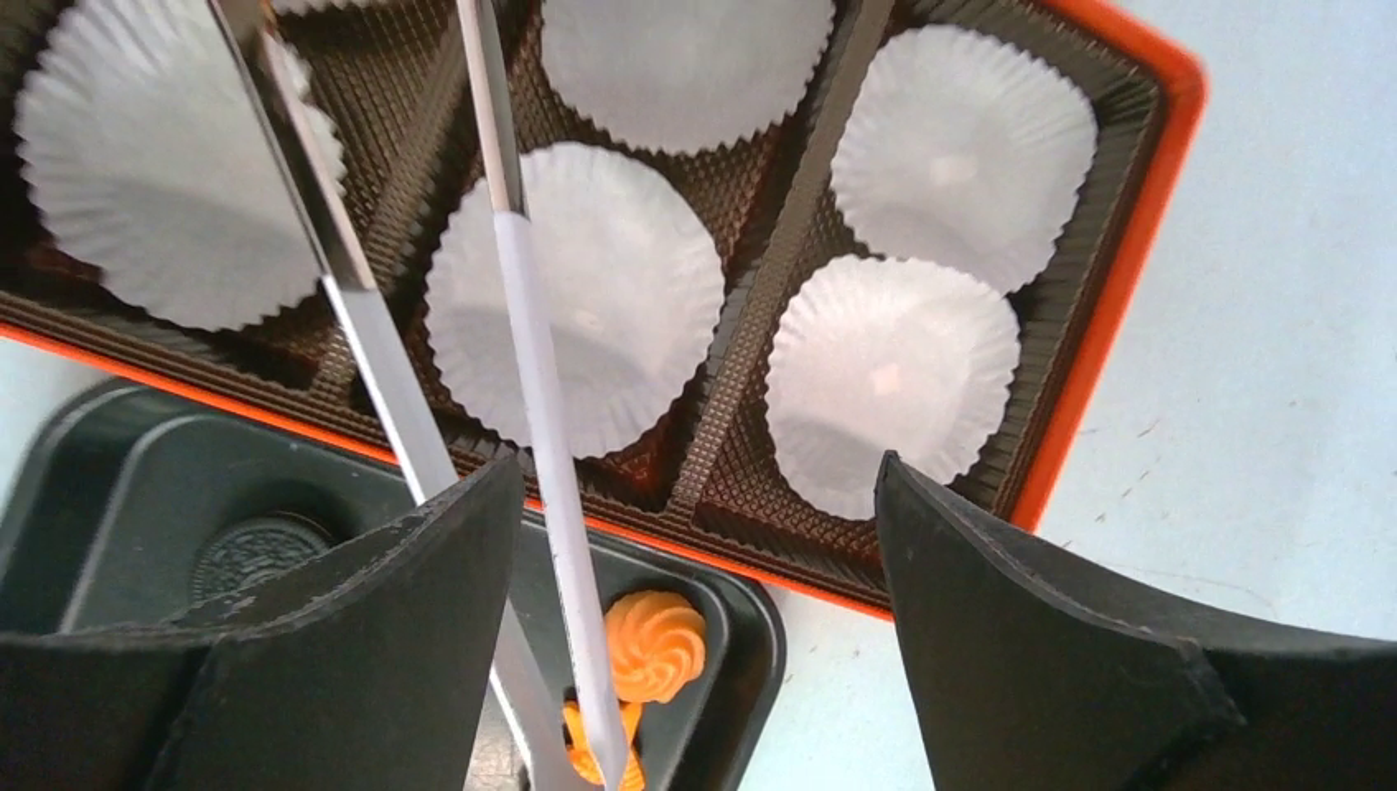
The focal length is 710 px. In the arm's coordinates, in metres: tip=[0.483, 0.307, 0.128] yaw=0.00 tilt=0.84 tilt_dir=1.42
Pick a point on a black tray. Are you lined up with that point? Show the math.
Black tray: at (177, 501)
Going straight down, the gripper lands at: (655, 432)
Offset right in the picture ~ -0.153 m
Offset up in the picture ~ -0.022 m
Picture right, in the arm's axes = (cos(yaw), sin(yaw)) = (cos(0.00), sin(0.00)) = (1.000, 0.000)
Picture up, in the arm's axes = (-sin(yaw), cos(yaw)) = (0.000, 1.000)
Move = offset right * picture right + offset up * picture up = -0.153 * (1.000, 0.000) + (-0.022) * (0.000, 1.000) = (-0.153, -0.022) m
Target = tip + move = (0.483, 0.307) + (-0.153, -0.022) = (0.330, 0.285) m
Length of the move = sqrt((-0.153)**2 + (-0.022)**2) = 0.155 m
Lined up (within 0.02 m)? 0.155 >= 0.02, so no
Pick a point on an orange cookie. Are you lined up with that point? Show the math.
Orange cookie: at (656, 625)
Going straight down, the gripper lands at: (655, 432)
Offset right in the picture ~ 0.002 m
Offset up in the picture ~ -0.070 m
Picture right, in the arm's axes = (cos(yaw), sin(yaw)) = (cos(0.00), sin(0.00)) = (1.000, 0.000)
Picture up, in the arm's axes = (-sin(yaw), cos(yaw)) = (0.000, 1.000)
Move = offset right * picture right + offset up * picture up = 0.002 * (1.000, 0.000) + (-0.070) * (0.000, 1.000) = (0.002, -0.070) m
Target = tip + move = (0.483, 0.307) + (0.002, -0.070) = (0.485, 0.237) m
Length of the move = sqrt(0.002**2 + (-0.070)**2) = 0.070 m
Lined up (within 0.02 m)? 0.070 >= 0.02, so no
